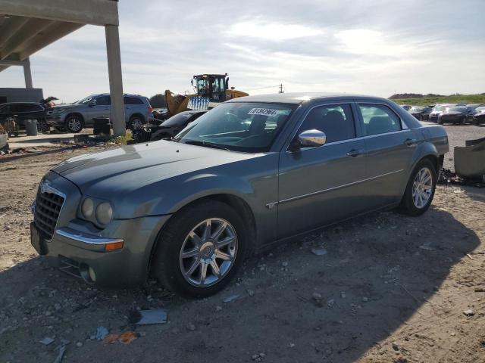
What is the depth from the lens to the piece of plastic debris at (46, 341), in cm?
265.4
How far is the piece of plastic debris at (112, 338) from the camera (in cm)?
269.3
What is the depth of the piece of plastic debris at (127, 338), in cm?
270.9
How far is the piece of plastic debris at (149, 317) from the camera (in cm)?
293.9
